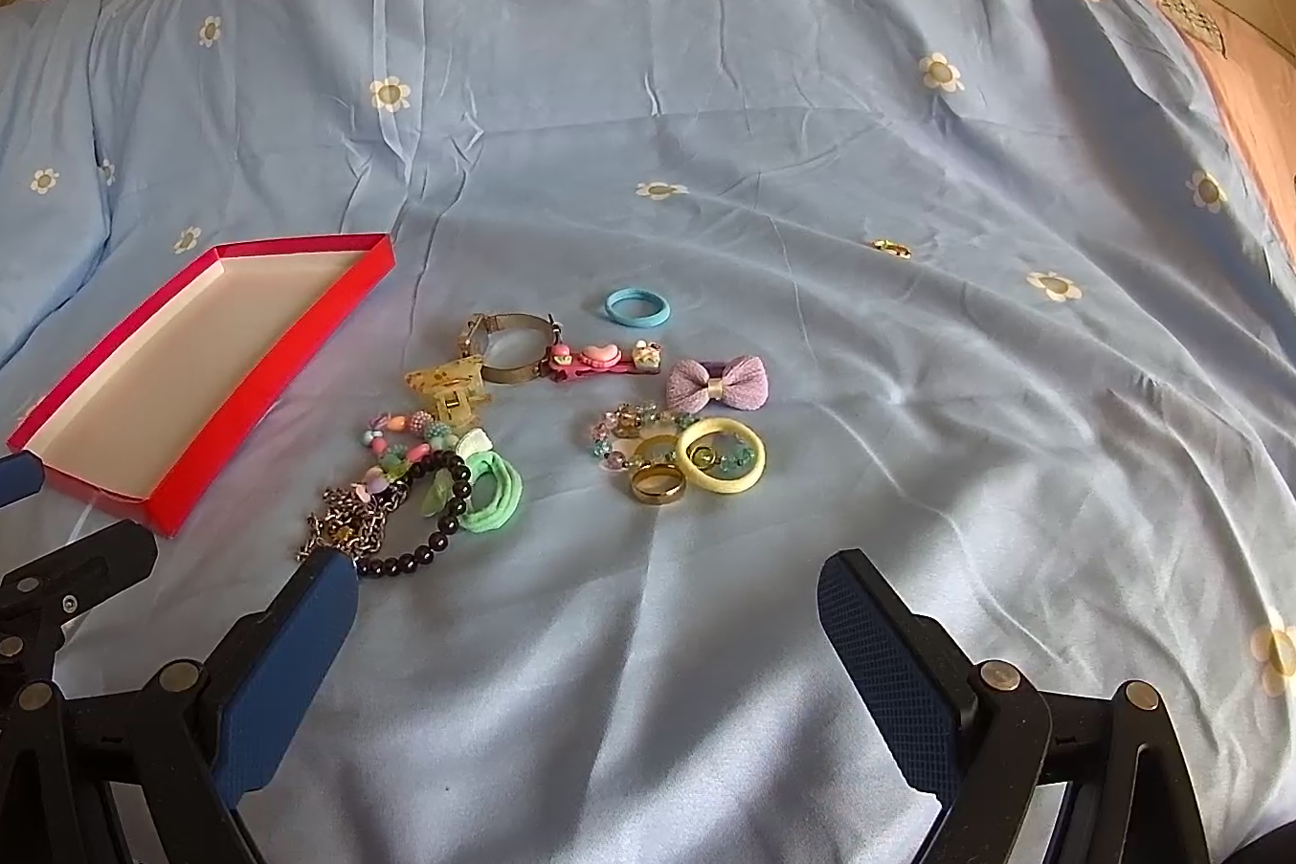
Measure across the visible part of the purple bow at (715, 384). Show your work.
Physical size ≈ 4.8 cm
Endpoints: (666, 388), (767, 381)
Apparent size = √((767 − 666)² + (388 − 381)²) = 101 px
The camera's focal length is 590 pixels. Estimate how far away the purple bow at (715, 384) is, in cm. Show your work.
Distance from the camera = focal length × physical size ÷ apparent size = 590 × 4.8 ÷ 101 = 28.0 cm
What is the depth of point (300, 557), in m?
0.226
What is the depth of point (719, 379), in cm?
27.2
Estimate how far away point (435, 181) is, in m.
0.578
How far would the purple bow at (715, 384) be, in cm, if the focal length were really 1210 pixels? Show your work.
Distance from the camera = focal length × physical size ÷ apparent size = 1210 × 4.8 ÷ 101 = 57.5 cm
